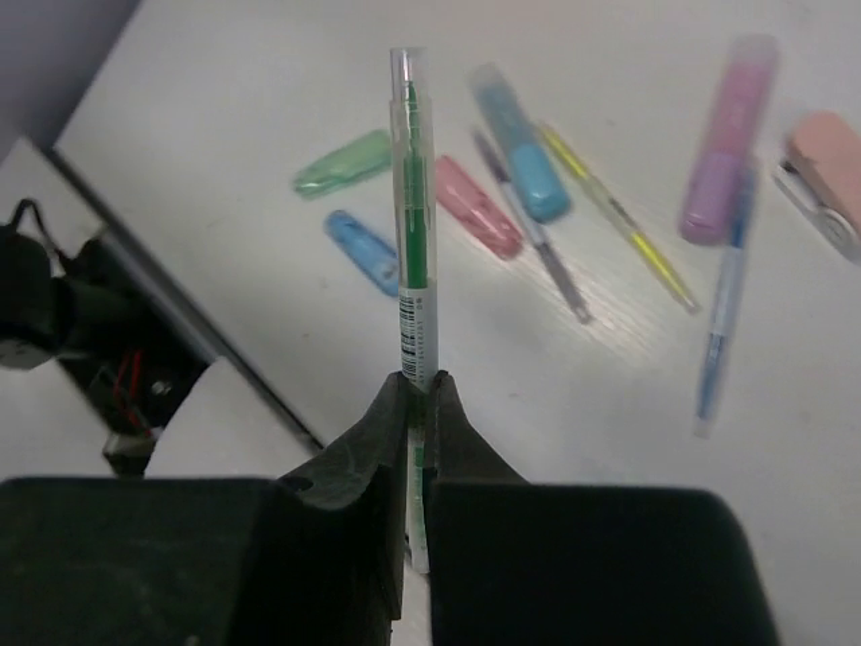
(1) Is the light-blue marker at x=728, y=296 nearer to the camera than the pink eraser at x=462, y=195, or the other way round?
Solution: the light-blue marker
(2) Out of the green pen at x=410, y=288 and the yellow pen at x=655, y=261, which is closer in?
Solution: the green pen
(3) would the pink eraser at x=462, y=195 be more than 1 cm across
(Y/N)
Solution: Y
